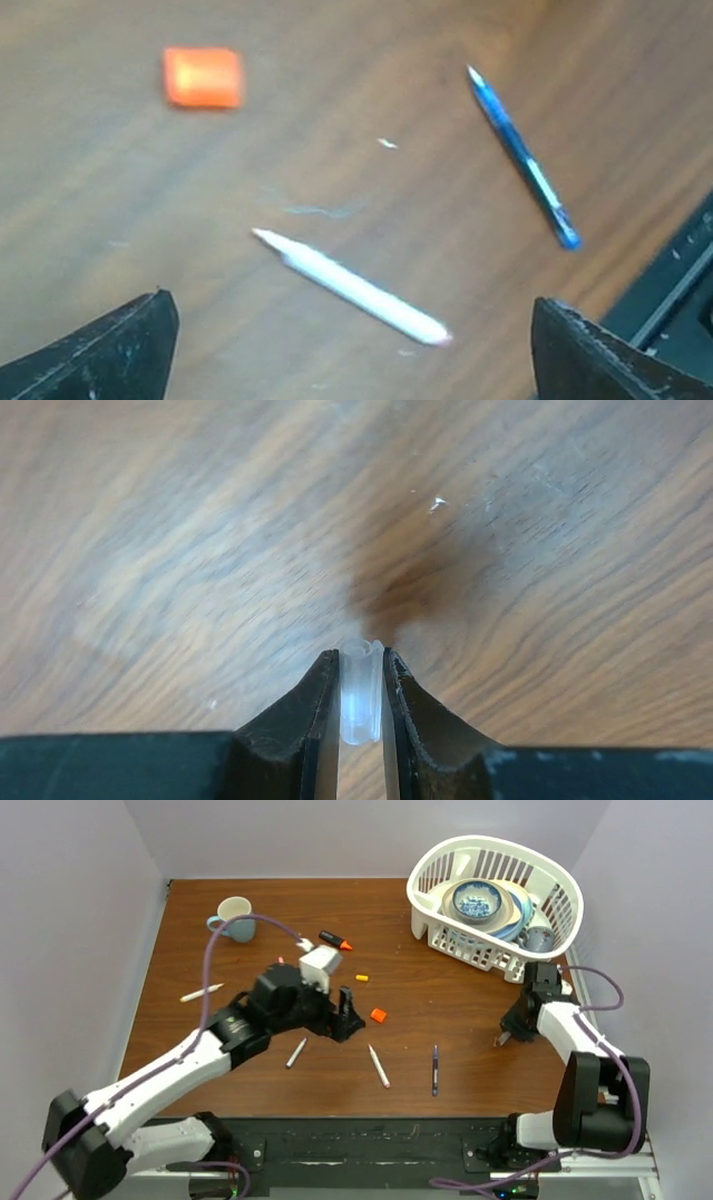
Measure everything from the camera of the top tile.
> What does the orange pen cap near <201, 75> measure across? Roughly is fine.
0.04 metres
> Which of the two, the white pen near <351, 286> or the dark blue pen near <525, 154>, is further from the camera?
The dark blue pen
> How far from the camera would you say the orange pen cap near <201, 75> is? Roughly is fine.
0.32 metres
